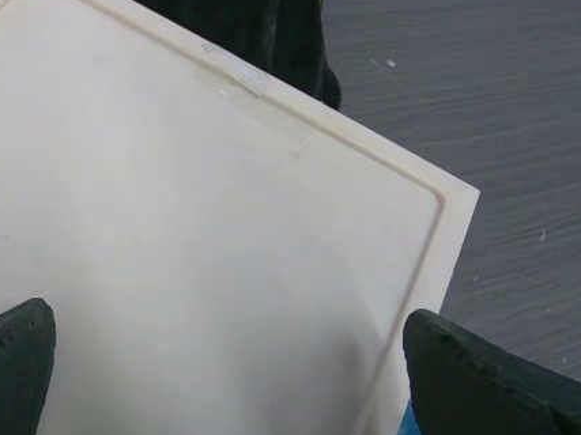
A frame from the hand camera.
Q1. Pixel [104, 91] is how far from the camera, in mm? A rough figure will do.
A1. 190 millimeters.

Q2. What's the camera's distance to pixel [516, 261], in mm? A rough figure will do.
A2. 506 millimeters.

Q3. Are the camera and pixel [527, 6] less than 1000 millimeters apart?
A3. Yes.

Q4. depth of pixel [295, 244]
Give it in mm. A rough figure will do.
A4. 180 millimeters.

Q5. Work out how far pixel [128, 373] is from pixel [104, 91]. Give it in mm. A rough figure will do.
A5. 93 millimeters.

